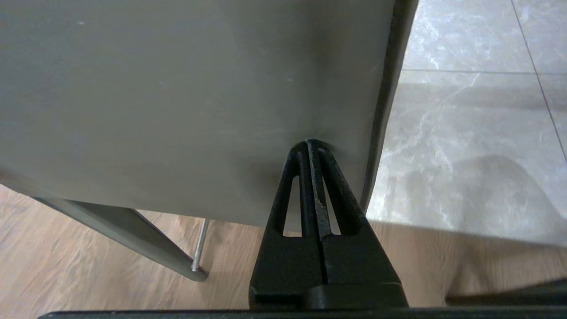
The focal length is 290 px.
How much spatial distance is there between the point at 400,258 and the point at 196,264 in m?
0.519

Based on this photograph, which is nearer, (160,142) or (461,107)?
(160,142)

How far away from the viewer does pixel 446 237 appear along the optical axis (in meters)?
0.734

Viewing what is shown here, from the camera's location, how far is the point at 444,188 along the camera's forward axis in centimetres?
80.1

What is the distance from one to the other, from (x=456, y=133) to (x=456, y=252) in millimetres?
377

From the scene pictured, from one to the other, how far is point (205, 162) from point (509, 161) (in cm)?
94.2

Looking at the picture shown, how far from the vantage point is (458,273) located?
69.2 cm

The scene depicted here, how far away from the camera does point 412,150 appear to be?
87.9cm

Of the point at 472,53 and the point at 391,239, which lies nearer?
the point at 391,239

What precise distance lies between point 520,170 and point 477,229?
232 mm

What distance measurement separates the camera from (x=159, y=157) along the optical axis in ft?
0.641

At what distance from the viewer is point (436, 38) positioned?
111.9cm

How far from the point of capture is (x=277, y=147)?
0.526ft

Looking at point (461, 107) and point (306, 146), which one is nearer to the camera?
point (306, 146)

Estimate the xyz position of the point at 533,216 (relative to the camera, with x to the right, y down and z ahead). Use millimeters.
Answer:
(644, 144, 730)

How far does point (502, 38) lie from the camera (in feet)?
3.536

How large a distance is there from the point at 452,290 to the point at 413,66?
769 mm

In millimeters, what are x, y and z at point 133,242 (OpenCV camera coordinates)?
(-275, 148, 515)

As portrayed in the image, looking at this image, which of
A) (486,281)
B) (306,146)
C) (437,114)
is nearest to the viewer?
(306,146)

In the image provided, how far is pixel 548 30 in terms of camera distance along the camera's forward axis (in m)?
1.070

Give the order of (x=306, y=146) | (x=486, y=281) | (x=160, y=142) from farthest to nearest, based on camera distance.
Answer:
1. (x=486, y=281)
2. (x=160, y=142)
3. (x=306, y=146)

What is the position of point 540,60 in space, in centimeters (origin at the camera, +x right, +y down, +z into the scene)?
(90.9, -35.9, 100.4)

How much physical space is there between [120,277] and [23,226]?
16.76 inches
